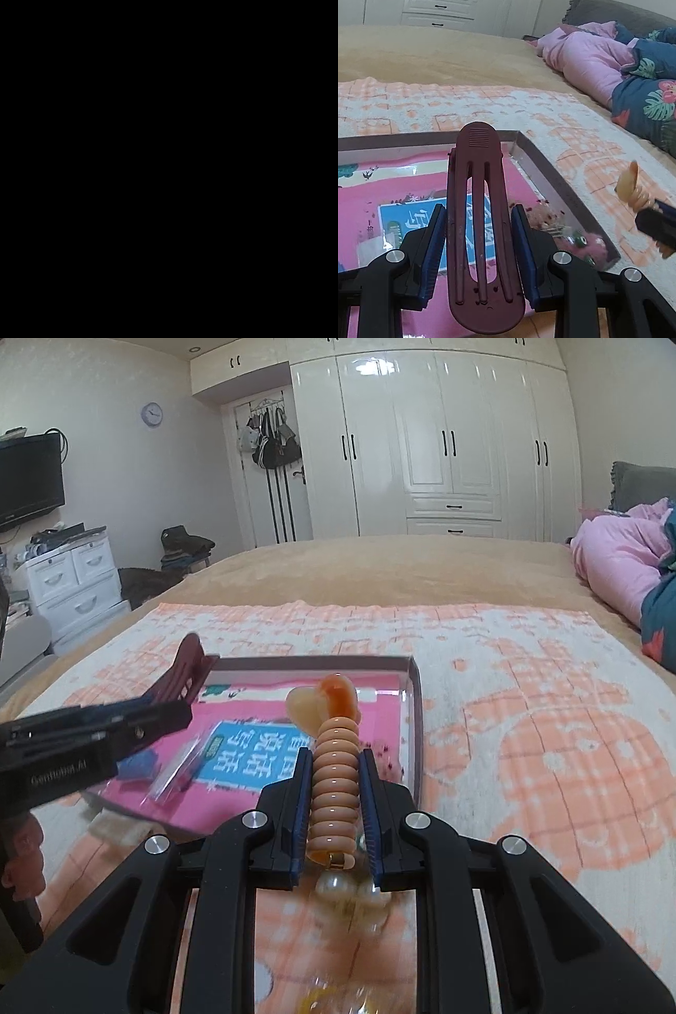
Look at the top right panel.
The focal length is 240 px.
Between the long maroon hair clip seen at (480, 218) and the peach-and-white towel seen at (400, 105), the one lying at greater depth is the peach-and-white towel.
The photo places the spot at pixel (627, 260) at a depth of 250 millimetres.
The estimated distance from the long maroon hair clip seen at (480, 218) to the peach-and-white towel seen at (400, 105) is 342 millimetres.
